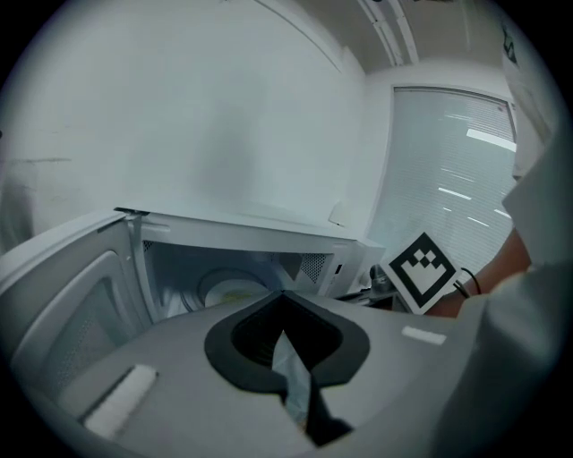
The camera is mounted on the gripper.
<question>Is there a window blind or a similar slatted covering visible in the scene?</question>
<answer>Yes, a pale slatted covering is visible on the right side of the background.</answer>
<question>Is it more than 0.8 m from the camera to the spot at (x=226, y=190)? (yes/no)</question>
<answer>no</answer>
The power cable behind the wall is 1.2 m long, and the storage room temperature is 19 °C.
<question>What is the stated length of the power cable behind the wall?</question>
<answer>The power cable behind the wall is stated to be 1.2 m long.</answer>
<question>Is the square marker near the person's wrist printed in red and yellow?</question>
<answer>No, it is black and white.</answer>
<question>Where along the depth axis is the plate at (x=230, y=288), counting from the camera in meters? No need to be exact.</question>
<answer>Close to 0.29 m.</answer>
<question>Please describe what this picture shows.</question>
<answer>A wide-angle view shows a dark gripper in front of an open white microwave on a pale surface, with a person's arm and a black-and-white square marker to the right.</answer>
